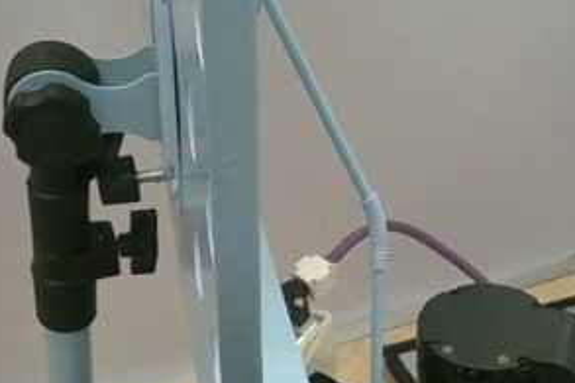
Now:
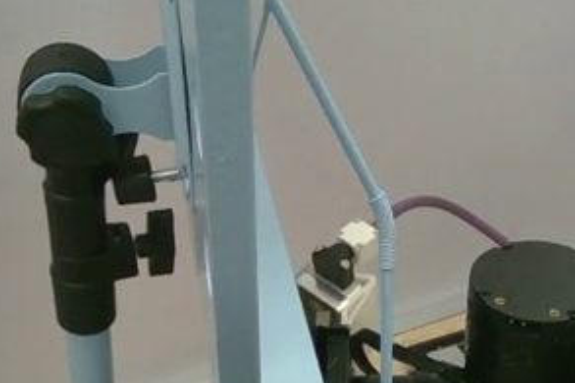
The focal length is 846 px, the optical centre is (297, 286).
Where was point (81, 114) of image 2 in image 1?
[69, 113]
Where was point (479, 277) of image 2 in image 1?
moved
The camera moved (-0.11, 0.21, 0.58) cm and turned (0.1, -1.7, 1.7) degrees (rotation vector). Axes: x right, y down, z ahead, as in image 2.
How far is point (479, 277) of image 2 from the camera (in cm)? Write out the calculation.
In image 1: it moved, so can't triangulate
Depth ≈ 35.8 cm
